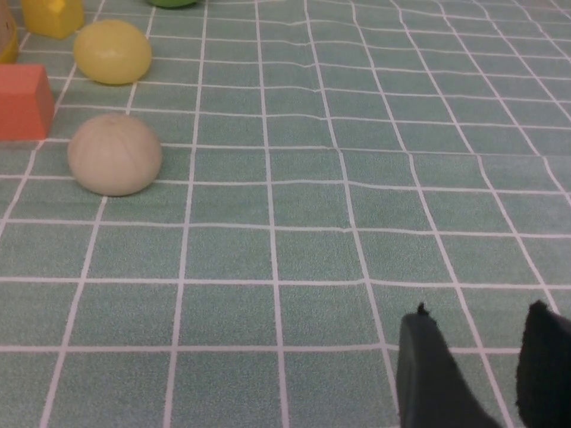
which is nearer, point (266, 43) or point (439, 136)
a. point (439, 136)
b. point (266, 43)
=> a
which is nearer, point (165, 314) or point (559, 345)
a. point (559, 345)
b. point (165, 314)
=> a
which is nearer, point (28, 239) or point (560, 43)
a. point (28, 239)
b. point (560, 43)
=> a
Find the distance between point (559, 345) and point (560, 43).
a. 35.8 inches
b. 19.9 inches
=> b
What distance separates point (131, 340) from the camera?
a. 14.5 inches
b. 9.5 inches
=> b
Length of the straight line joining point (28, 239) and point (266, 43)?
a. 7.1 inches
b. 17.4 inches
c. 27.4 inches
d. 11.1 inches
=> d
